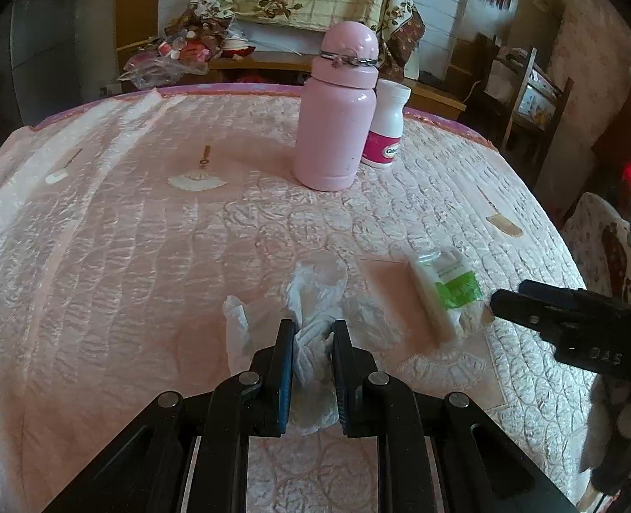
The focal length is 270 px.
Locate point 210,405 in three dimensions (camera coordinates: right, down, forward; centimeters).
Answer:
(-2.9, 4.0, 6.0)

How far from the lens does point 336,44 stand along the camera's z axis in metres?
0.16

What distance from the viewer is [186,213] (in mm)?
219

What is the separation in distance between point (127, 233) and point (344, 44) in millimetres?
243

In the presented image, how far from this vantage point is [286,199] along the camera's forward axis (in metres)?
0.25

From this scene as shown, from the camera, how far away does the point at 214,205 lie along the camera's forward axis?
0.754 ft

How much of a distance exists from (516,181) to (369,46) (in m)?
0.44

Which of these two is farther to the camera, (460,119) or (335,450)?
(460,119)

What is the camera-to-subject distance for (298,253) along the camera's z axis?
0.678 feet

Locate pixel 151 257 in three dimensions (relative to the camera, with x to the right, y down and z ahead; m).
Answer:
(-0.132, 0.000, 0.184)

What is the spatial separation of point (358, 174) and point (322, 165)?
72mm

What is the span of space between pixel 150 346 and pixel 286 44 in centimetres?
160.3

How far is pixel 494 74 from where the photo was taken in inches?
38.06

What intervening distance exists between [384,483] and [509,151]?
5.119 ft

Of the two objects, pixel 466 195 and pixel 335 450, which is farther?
pixel 466 195

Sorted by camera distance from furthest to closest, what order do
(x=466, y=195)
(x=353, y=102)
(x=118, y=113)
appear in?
(x=118, y=113) > (x=466, y=195) > (x=353, y=102)

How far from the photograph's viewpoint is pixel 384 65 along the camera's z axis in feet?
3.59

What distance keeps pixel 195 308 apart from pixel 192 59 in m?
1.30

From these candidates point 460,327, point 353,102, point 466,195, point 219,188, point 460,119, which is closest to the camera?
point 460,327

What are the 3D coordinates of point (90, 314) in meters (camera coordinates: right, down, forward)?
(-0.169, 0.042, 0.141)

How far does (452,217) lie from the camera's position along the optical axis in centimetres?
27.4

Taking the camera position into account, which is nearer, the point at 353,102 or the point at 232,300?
the point at 232,300

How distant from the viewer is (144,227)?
0.20 m
